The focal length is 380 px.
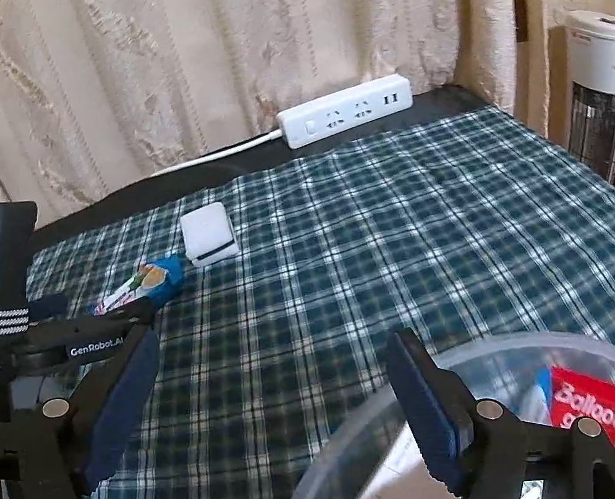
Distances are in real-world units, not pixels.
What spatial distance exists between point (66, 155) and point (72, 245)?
13.1 cm

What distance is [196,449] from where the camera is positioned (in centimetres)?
21.4

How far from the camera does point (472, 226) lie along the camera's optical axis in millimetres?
301

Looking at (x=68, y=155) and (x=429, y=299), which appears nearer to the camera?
(x=429, y=299)

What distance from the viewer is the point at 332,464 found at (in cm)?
16.4

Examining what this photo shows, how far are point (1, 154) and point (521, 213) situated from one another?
651mm

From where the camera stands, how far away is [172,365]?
0.27 meters

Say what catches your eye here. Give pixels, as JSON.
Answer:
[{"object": "red balloon box", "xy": [594, 403]}]

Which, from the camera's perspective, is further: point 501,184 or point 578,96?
point 578,96

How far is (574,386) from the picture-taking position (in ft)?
0.53

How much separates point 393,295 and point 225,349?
12.9 centimetres

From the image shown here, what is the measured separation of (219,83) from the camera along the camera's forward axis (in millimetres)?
445

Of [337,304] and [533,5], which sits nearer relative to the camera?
[337,304]

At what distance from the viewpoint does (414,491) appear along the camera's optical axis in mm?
148

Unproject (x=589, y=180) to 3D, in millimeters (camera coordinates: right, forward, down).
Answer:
(284, 298, -63)

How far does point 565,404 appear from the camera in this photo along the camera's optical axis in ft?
0.51

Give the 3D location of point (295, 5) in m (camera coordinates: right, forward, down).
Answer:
(-0.008, 0.397, -0.298)

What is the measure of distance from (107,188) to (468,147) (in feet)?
1.62
